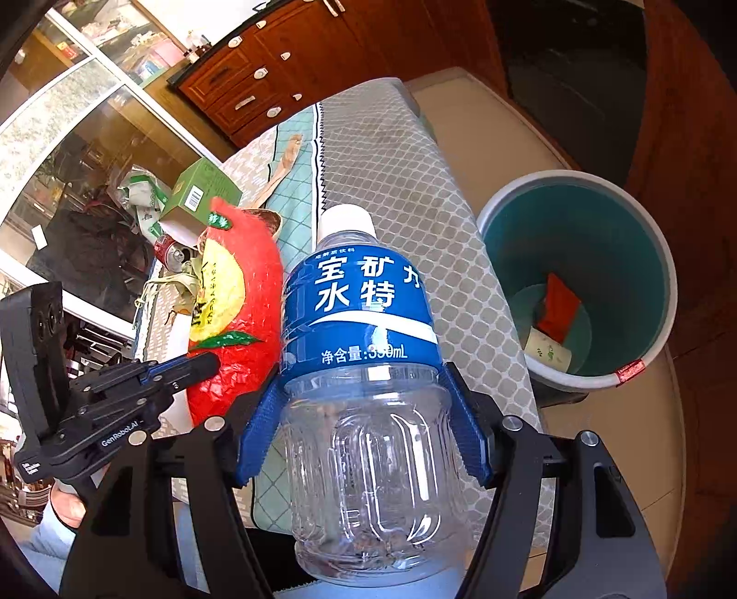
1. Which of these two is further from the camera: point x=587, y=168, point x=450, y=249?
point x=587, y=168
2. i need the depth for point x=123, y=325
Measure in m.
0.567
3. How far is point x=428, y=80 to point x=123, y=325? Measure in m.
1.560
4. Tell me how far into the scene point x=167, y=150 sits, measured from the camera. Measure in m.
0.862
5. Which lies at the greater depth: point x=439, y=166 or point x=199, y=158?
point x=199, y=158
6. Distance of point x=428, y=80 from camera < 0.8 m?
Nope.
